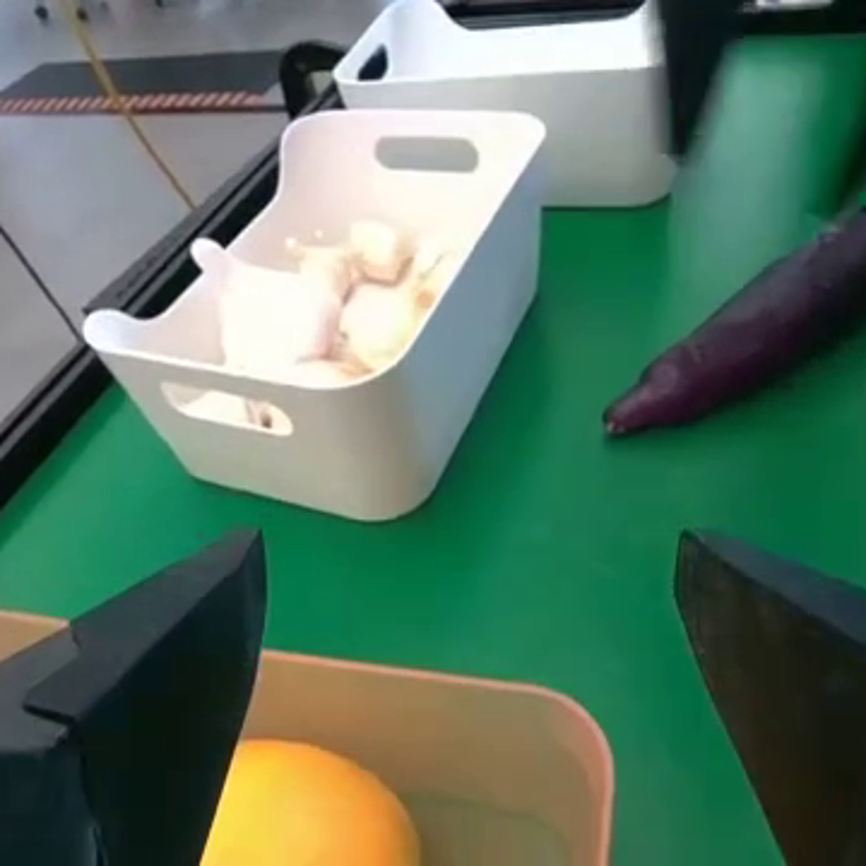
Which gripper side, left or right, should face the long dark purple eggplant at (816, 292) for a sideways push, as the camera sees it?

right

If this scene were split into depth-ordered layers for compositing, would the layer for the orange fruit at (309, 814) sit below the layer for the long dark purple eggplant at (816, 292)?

no

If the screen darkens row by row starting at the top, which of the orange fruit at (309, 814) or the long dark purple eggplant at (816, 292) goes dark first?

the long dark purple eggplant

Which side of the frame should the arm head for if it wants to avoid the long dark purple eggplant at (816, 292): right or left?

left

